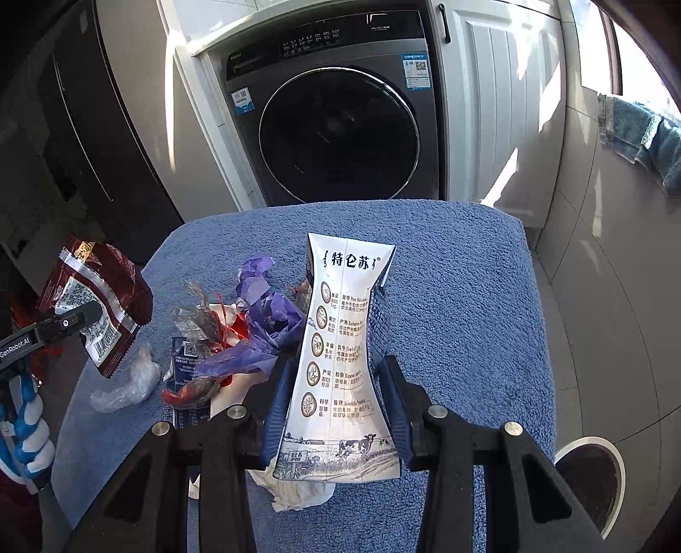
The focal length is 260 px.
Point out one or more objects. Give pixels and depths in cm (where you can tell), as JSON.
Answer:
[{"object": "flattened white milk carton", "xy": [341, 340], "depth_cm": 11.2}, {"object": "crumpled clear bag", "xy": [142, 379]}]

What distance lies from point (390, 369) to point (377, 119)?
0.694 m

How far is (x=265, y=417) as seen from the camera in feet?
0.252

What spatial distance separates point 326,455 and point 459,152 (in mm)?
824

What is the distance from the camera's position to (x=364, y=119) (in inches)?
22.93

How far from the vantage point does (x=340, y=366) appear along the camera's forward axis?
0.107 m

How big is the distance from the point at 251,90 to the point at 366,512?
0.908 metres

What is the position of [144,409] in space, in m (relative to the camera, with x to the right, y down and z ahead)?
(-0.206, 0.121, 0.207)

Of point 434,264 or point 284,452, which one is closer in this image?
point 284,452

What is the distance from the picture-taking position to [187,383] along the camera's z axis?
0.543 feet

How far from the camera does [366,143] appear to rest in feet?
2.097

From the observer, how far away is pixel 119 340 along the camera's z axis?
0.167 metres

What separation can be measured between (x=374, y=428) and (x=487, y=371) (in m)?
0.123

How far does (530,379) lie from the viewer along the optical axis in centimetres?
15.2

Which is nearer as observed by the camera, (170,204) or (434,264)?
(434,264)

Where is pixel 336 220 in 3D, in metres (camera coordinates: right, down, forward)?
(0.001, -0.097, 0.329)

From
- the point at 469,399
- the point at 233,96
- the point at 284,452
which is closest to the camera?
the point at 284,452

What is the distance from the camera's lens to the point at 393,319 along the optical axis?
218 millimetres
